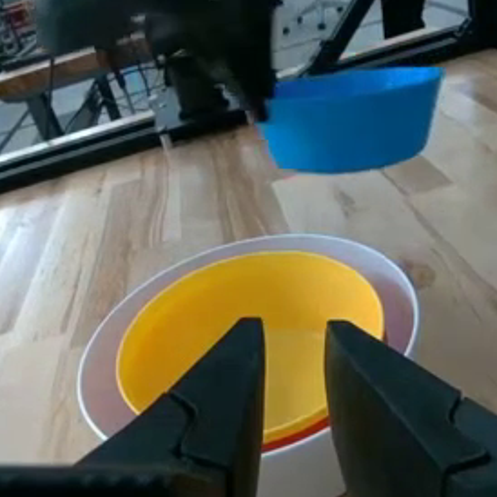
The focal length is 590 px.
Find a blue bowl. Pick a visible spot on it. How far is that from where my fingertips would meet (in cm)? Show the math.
Where the fingertips would meet: pixel (298, 358), depth ≈ 11.0 cm
Blue bowl: pixel (350, 118), depth ≈ 31.9 cm
Forward = object depth - fingertip depth = 31.9 - 11.0 = 20.9 cm
Right of the fingertips ≈ 4.8 cm
Down from the fingertips ≈ -9.3 cm
Straight-line distance = √(forward² + right² + down²) = √(20.9² + 4.8² + (-9.3)²) = 23.4 cm
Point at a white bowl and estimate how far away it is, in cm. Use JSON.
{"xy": [302, 483], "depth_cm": 22.8}
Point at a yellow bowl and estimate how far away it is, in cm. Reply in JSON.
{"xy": [294, 287], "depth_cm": 30.5}
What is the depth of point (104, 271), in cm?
47.6
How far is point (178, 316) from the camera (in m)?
0.305
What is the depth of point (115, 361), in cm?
29.3
